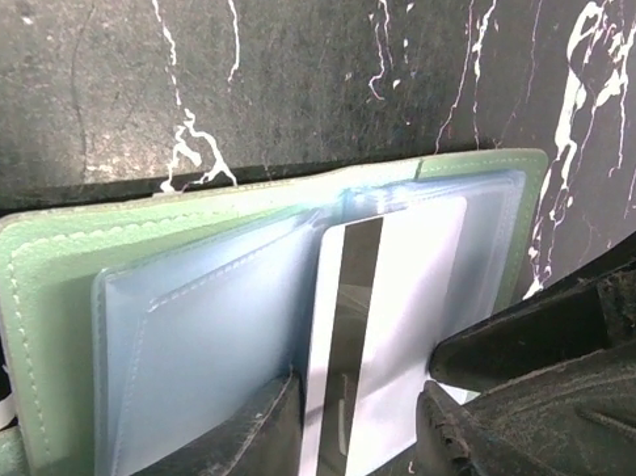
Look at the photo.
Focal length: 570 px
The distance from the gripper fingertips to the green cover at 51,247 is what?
about 8.1 cm
